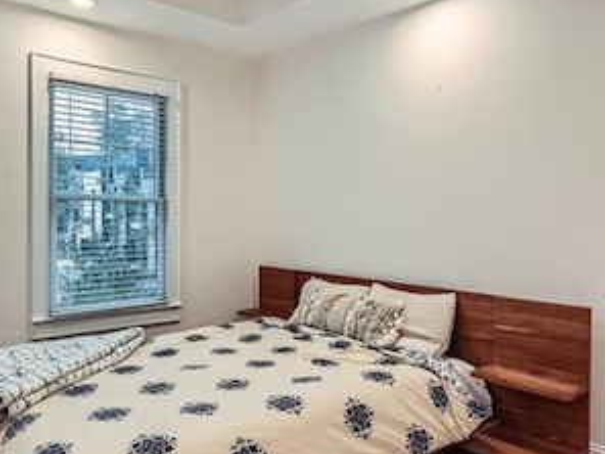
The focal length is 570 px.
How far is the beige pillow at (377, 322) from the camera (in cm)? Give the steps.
Endpoints: (345, 317), (401, 328)
True size ≈ 31.9 cm
Size in the image = sqrt((401 - 345)^2 + (328 - 317)^2) = 57 px
Depth = focal length * true size / size in the image = 570 * 31.9 / 57 = 319.0 cm
